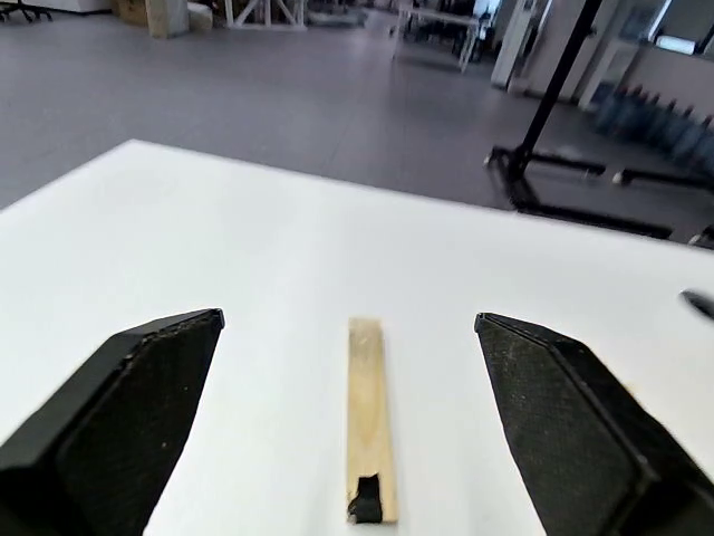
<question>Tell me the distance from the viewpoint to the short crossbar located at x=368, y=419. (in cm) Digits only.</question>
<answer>20.3</answer>
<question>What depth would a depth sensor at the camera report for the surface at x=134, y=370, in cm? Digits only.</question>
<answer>6.2</answer>
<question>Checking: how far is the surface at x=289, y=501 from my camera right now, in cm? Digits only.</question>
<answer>17.6</answer>
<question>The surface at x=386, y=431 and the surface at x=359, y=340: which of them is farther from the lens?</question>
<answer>surface at x=359, y=340</answer>
